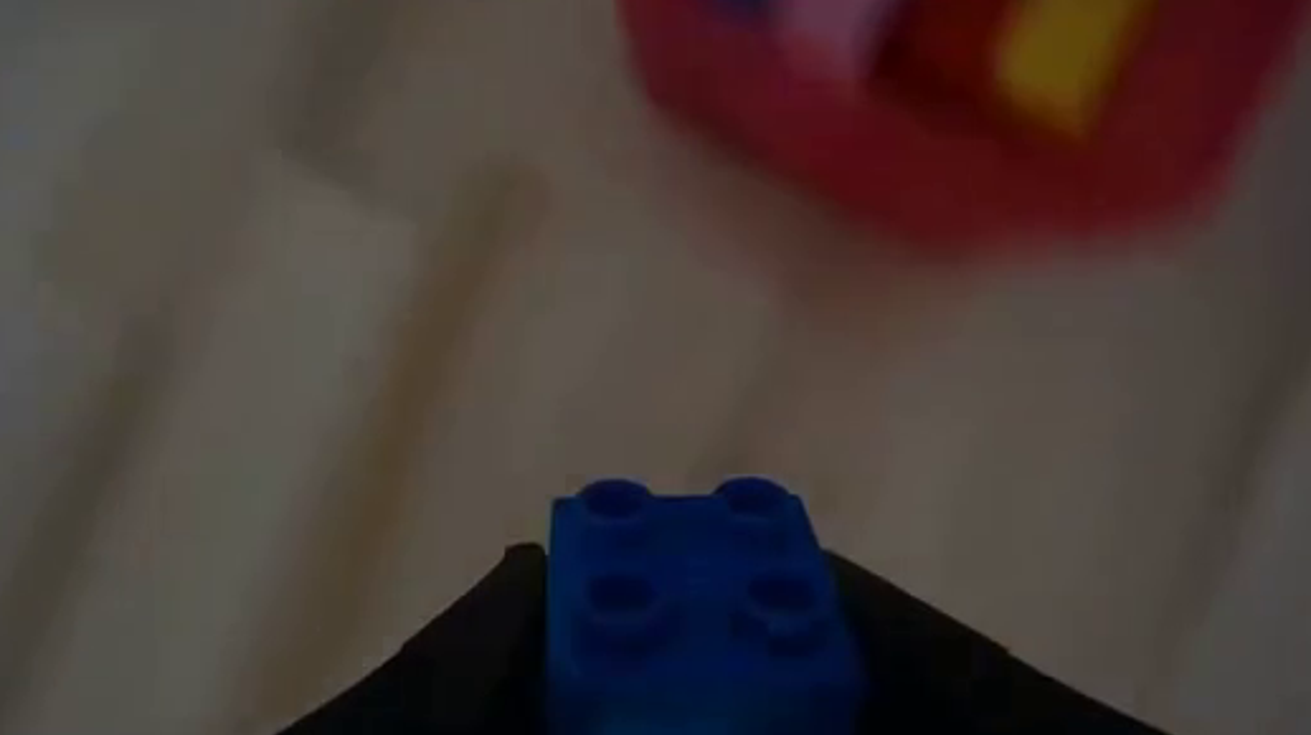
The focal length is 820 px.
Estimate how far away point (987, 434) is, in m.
0.21
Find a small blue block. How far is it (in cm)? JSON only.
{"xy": [703, 672], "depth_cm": 8.0}
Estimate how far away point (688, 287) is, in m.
0.21
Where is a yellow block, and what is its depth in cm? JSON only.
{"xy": [1071, 34], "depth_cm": 19.6}
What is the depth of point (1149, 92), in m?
0.18
